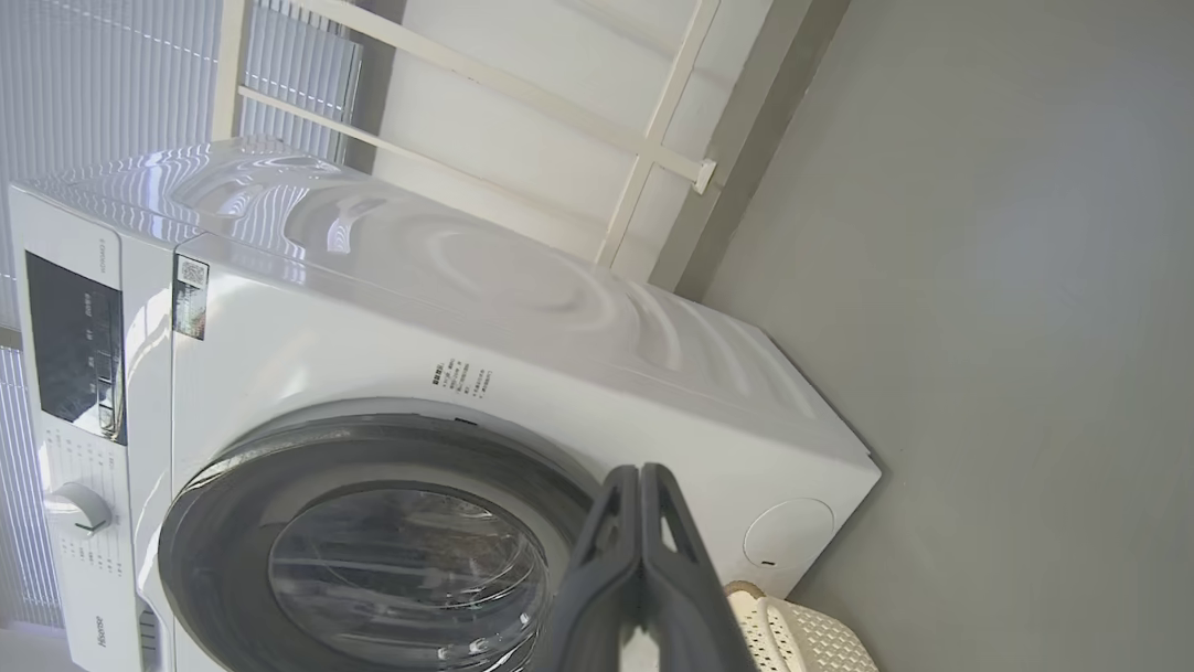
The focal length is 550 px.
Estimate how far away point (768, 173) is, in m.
1.102
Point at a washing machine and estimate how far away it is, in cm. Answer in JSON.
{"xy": [351, 386], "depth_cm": 43.9}
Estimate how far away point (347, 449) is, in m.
0.429
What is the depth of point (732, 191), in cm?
108.5
